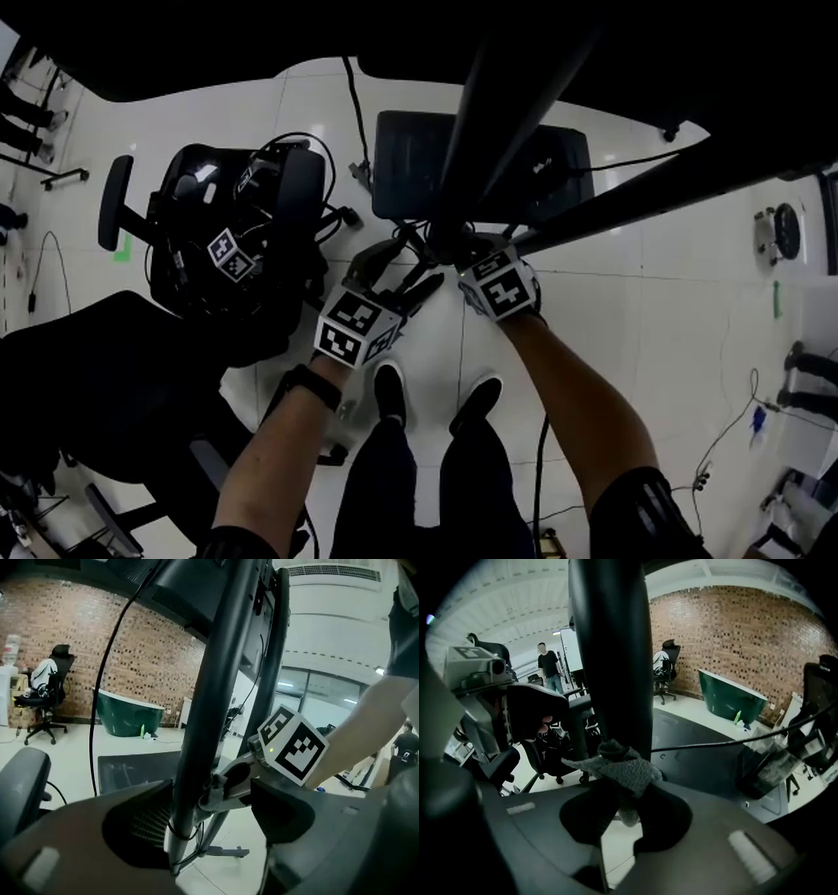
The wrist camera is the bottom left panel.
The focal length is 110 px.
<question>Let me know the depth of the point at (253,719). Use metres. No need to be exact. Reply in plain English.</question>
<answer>The distance between the lens and the point at (253,719) is 0.30 m.</answer>
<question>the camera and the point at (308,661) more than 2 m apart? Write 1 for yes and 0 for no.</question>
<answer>1</answer>
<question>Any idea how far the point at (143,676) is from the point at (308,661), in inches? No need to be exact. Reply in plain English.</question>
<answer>The real-world distance between the point at (143,676) and the point at (308,661) is approximately 167 in.</answer>
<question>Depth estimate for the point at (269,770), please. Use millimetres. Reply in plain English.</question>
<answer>Looking through the camera, the point at (269,770) is about 123 mm away.</answer>
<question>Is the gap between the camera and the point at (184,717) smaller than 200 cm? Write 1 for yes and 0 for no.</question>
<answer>0</answer>
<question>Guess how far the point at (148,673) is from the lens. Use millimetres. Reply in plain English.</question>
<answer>From the lens, the point at (148,673) is about 2063 mm away.</answer>
